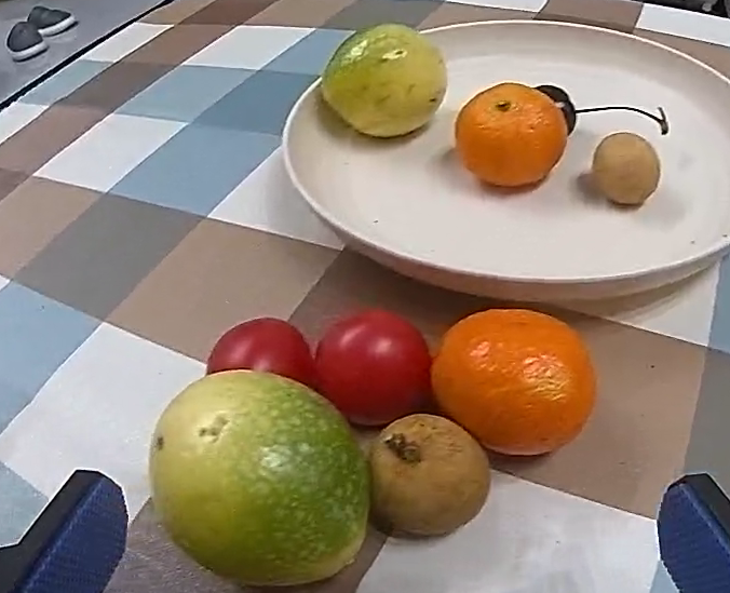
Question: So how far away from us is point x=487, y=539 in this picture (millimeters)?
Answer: 155 mm

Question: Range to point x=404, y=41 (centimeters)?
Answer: 25.7 cm

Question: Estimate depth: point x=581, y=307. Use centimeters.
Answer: 20.7 cm

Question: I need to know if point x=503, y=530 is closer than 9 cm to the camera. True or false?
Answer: false

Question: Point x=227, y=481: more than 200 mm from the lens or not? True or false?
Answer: false

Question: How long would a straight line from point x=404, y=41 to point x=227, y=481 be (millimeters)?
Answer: 197 mm

